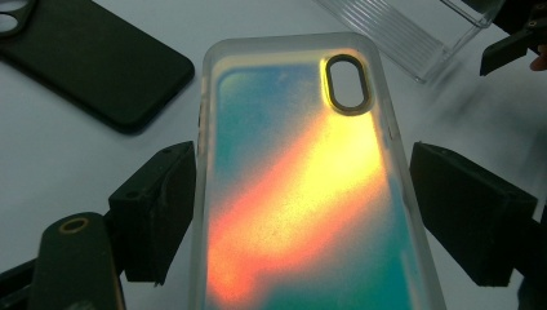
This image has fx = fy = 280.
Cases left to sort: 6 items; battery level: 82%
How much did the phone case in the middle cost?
I can't tell its price from the photo.
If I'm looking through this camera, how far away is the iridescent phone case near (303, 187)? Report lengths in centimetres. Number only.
8.4
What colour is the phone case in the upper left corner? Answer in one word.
Black
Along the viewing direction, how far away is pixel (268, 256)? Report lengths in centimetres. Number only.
7.7
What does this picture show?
A shiny, multicoloured phone case lies between two dark gripper jaws on a pale surface, with a black phone case to the left and a clear plastic container at the top right.
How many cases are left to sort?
6 items
